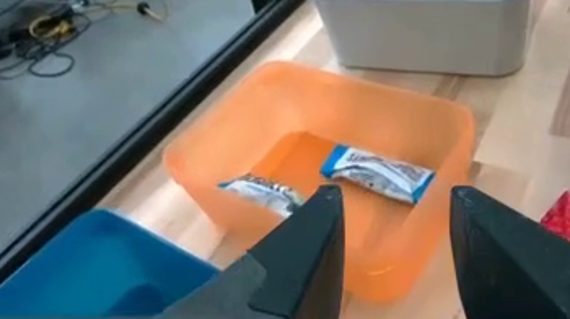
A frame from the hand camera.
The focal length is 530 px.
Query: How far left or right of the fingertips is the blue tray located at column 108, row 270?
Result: Close to 0.169 m to the left.
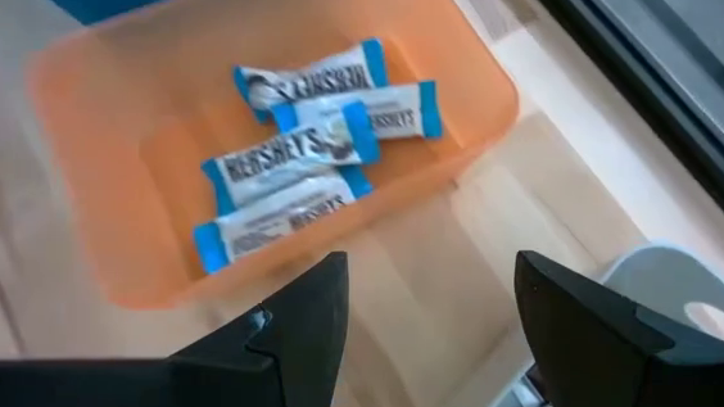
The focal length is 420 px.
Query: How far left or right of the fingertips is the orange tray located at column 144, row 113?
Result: Close to 0.156 m to the left.
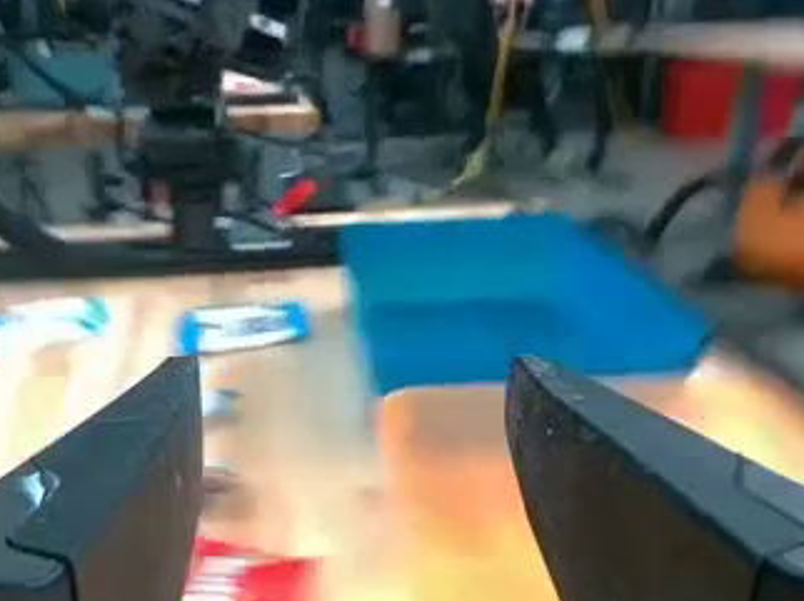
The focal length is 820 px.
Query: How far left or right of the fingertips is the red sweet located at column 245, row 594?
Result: Close to 0.034 m to the left.
